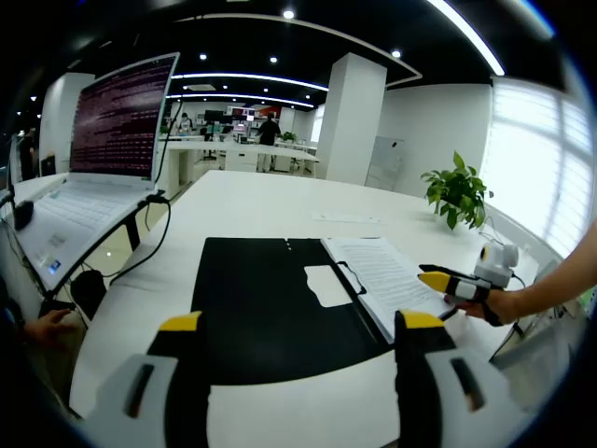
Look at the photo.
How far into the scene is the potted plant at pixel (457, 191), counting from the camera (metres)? 0.693 metres
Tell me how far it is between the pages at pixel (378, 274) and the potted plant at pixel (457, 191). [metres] 0.712 metres
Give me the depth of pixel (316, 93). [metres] 5.623 metres
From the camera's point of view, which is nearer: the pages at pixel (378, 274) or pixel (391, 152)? the pages at pixel (378, 274)
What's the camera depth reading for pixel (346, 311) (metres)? 0.283 metres
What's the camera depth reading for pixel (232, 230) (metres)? 0.455 metres
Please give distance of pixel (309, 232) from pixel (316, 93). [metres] 6.798 metres
